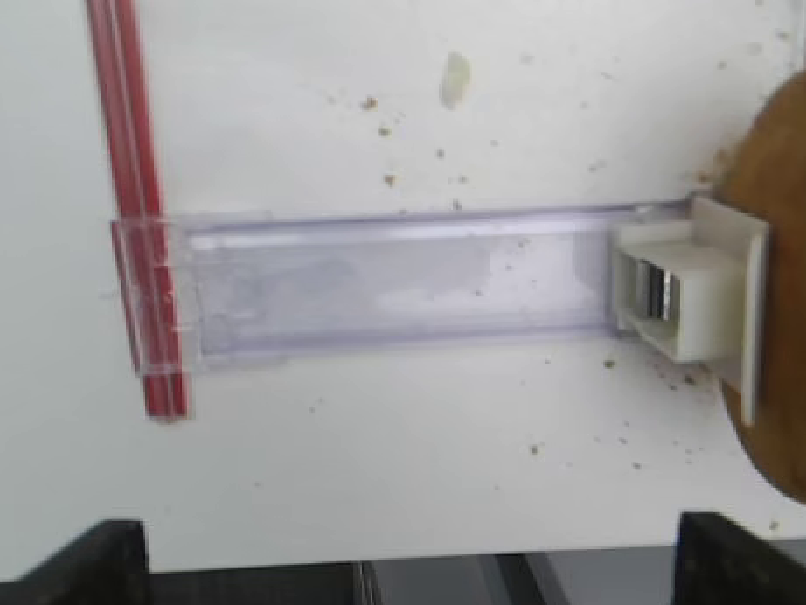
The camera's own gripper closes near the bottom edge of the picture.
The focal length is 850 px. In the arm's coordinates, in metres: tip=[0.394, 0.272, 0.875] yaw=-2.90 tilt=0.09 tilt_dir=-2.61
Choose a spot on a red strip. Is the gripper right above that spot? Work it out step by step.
Red strip: at (116, 39)
Spot straight below the gripper: (371, 343)
Offset right in the picture: about -0.056 m
Offset up in the picture: about 0.074 m
Picture right, in the arm's axes = (cos(yaw), sin(yaw)) = (cos(-2.90), sin(-2.90)) = (-0.971, -0.239)
Picture up, in the arm's axes = (-sin(yaw), cos(yaw)) = (0.239, -0.971)
Move = offset right * picture right + offset up * picture up = -0.056 * (-0.971, -0.239) + 0.074 * (0.239, -0.971) = (0.072, -0.058) m
Target = tip + move = (0.394, 0.272) + (0.072, -0.058) = (0.466, 0.214) m
Distance to move = sqrt(0.072^2 + (-0.058)^2) = 0.092 m
Lined up (within 0.02 m)? 0.092 >= 0.02, so no
